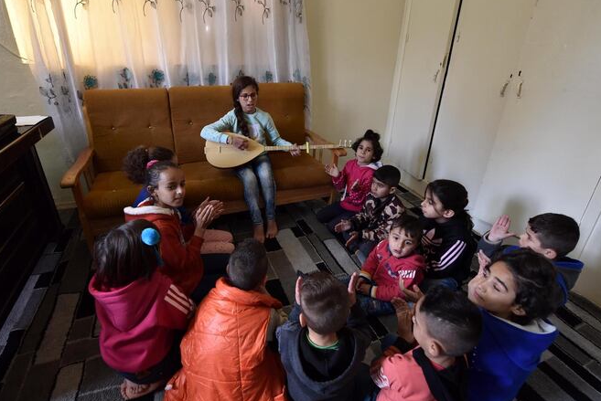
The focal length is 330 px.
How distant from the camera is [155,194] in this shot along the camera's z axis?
144cm

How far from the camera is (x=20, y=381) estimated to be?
1285mm

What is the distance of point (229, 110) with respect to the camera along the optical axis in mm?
2318

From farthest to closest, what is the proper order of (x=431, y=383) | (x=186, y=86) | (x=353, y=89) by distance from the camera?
(x=353, y=89) → (x=186, y=86) → (x=431, y=383)

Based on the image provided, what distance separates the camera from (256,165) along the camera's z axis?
216 centimetres

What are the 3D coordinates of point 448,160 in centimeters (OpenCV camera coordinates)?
(119, -32, 261)

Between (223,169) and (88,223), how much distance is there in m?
0.81

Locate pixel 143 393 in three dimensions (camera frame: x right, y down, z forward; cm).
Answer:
(-58, 71, 123)

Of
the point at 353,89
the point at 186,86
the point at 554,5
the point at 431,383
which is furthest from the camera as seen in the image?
the point at 353,89

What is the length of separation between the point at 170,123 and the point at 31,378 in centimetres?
155

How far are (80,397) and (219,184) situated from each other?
1173mm

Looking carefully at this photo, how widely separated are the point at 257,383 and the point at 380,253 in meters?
0.87

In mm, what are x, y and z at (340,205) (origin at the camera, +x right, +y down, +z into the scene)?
(283, 30, 2280)

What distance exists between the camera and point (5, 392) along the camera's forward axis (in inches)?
48.9

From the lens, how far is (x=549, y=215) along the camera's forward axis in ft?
4.50

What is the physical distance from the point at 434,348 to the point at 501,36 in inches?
81.4

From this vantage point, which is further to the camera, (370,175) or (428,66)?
(428,66)

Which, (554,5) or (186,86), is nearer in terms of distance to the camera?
(554,5)

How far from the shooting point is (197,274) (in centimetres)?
141

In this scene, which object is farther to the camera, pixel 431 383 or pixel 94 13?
pixel 94 13

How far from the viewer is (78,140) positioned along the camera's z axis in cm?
222

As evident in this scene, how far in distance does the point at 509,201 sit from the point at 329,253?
125 cm

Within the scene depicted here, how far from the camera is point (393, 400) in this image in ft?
3.30
